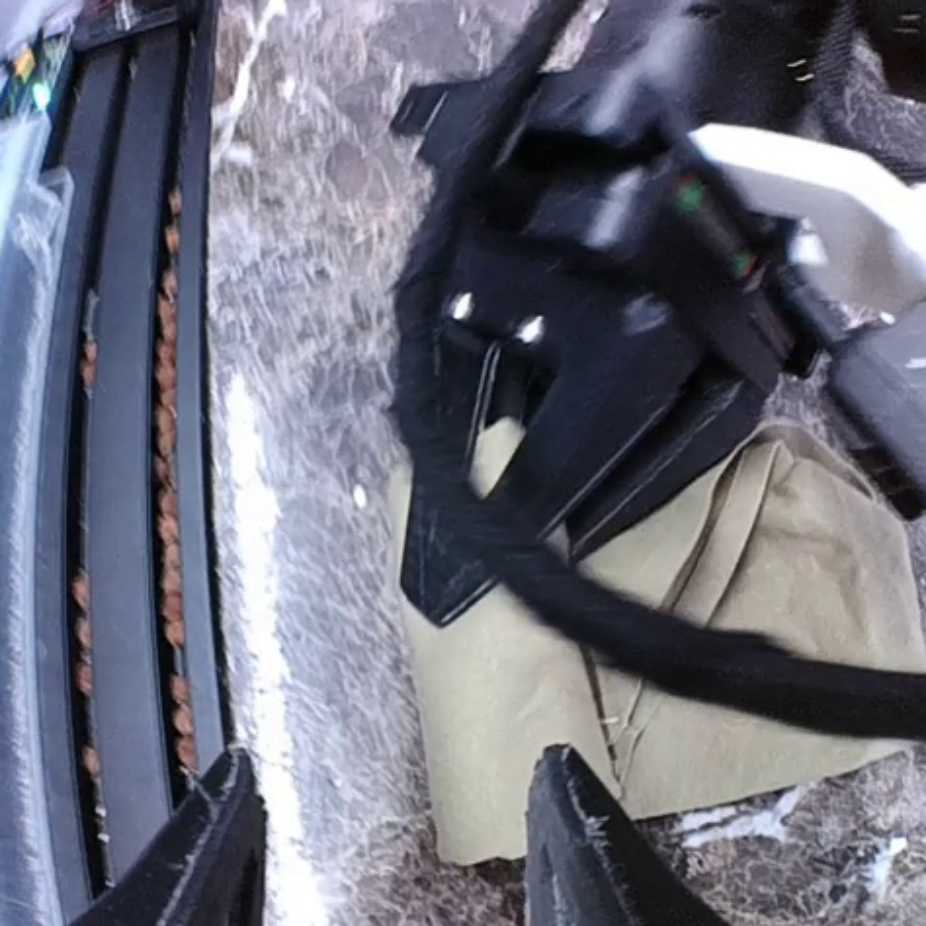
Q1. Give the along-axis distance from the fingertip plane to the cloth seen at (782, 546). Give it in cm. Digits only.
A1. 6.8

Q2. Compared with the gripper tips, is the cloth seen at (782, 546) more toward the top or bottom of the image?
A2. top

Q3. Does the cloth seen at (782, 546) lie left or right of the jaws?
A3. right

